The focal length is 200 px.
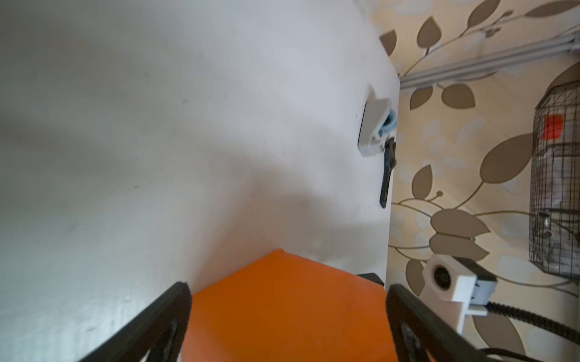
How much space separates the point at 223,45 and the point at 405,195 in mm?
710

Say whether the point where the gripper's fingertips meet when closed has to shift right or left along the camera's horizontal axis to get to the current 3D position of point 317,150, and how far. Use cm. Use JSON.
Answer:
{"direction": "right", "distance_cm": 4.4}

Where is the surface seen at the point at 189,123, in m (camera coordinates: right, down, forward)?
(-0.084, -0.045, 0.170)

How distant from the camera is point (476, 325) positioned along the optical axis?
56.1 cm

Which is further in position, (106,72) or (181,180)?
(181,180)

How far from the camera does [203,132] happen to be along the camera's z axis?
0.179 metres

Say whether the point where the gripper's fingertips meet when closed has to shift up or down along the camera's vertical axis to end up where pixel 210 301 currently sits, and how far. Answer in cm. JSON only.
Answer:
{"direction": "down", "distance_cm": 4.4}

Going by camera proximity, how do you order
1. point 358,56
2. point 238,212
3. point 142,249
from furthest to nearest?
point 358,56
point 238,212
point 142,249

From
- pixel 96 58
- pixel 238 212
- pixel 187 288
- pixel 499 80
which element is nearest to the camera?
pixel 187 288

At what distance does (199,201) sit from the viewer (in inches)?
7.06

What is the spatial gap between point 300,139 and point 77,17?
0.719 feet

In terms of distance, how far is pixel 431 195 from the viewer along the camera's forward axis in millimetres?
653

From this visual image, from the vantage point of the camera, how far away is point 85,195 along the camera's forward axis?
0.126 metres

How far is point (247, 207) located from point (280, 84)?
145mm

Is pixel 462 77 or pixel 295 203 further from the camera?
pixel 462 77

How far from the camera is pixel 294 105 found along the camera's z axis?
0.891 feet

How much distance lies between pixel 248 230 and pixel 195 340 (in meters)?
0.100

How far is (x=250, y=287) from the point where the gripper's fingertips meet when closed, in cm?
10.2

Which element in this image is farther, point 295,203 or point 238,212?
point 295,203

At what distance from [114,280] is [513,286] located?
2.699 feet

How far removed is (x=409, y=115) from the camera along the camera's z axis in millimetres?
713

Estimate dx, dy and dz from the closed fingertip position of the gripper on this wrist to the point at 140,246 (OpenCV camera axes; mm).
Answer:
(-109, -5, 53)

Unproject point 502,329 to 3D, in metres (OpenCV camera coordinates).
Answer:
(0.561, 0.366, 0.529)

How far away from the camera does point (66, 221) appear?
0.120 meters

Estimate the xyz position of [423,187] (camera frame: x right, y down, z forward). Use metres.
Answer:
(0.444, 0.021, 0.668)

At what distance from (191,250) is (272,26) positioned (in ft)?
0.798

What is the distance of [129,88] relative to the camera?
0.139 m
